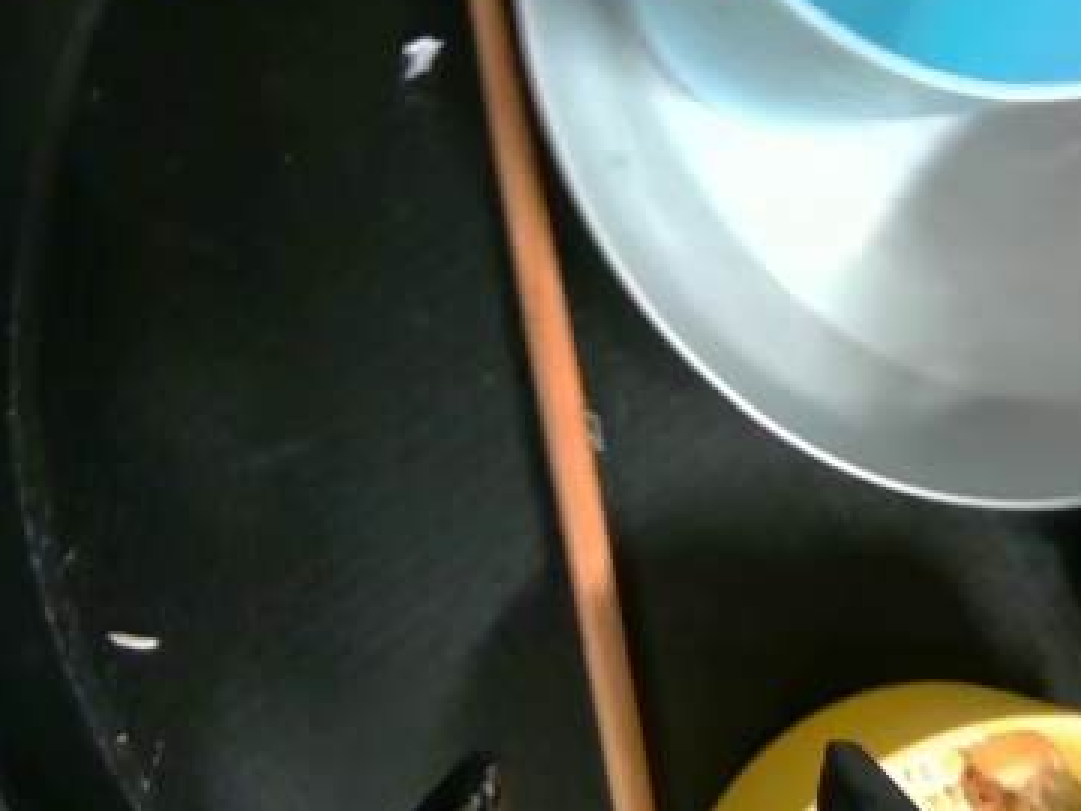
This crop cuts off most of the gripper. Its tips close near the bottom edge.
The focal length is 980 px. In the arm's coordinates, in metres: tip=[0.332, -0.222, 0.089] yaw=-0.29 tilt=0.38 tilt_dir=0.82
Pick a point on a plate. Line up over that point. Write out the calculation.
Plate: at (992, 295)
Spot straight below the gripper: (581, 576)
Offset right in the image ≈ 0.080 m
Offset up in the image ≈ 0.053 m
Image right, in the arm's axes = (cos(yaw), sin(yaw)) = (cos(-0.29), sin(-0.29)) = (0.958, -0.286)
Image up, in the arm's axes = (-sin(yaw), cos(yaw)) = (0.286, 0.958)
Move = offset right × image right + offset up × image up = 0.080 × (0.958, -0.286) + 0.053 × (0.286, 0.958) = (0.092, 0.028) m
New position = tip + move = (0.332, -0.222) + (0.092, 0.028) = (0.424, -0.194) m
Length of the move = √(0.092² + 0.028²) = 0.096 m
Lined up before moving (within 0.02 m)? 0.096 ≥ 0.02, so no
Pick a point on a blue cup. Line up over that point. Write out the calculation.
Blue cup: at (887, 13)
Spot straight below the gripper: (581, 576)
Offset right in the image ≈ 0.055 m
Offset up in the image ≈ 0.104 m
Image right, in the arm's axes = (cos(yaw), sin(yaw)) = (cos(-0.29), sin(-0.29)) = (0.958, -0.286)
Image up, in the arm's axes = (-sin(yaw), cos(yaw)) = (0.286, 0.958)
Move = offset right × image right + offset up × image up = 0.055 × (0.958, -0.286) + 0.104 × (0.286, 0.958) = (0.082, 0.084) m
New position = tip + move = (0.332, -0.222) + (0.082, 0.084) = (0.414, -0.138) m
Length of the move = √(0.082² + 0.084²) = 0.117 m
Lined up before moving (within 0.02 m)? 0.117 ≥ 0.02, so no
